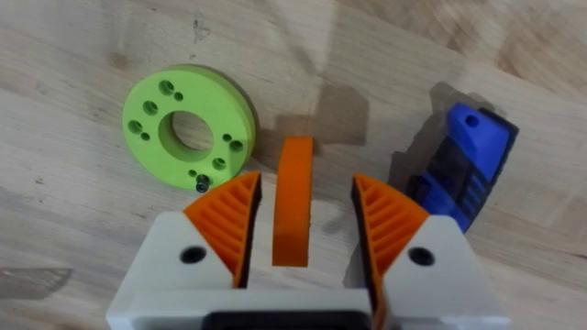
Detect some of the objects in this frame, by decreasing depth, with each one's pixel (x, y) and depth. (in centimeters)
small black screw: [202, 184], 24.0 cm
green plastic ring: [148, 110], 22.3 cm
blue utility knife: [457, 182], 21.8 cm
orange rectangular block: [293, 190], 17.9 cm
small black screw: [191, 255], 9.4 cm

